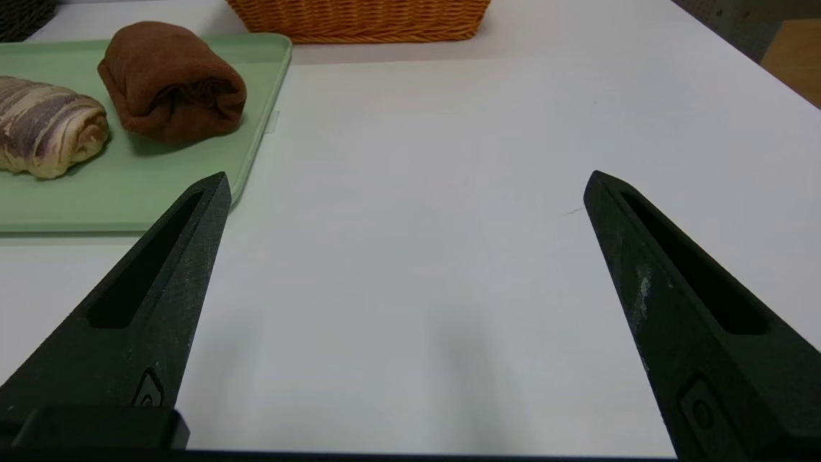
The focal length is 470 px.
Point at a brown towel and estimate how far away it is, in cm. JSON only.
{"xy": [176, 87], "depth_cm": 30.7}
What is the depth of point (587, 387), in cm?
19.0
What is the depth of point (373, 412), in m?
0.188
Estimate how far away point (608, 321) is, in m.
0.213
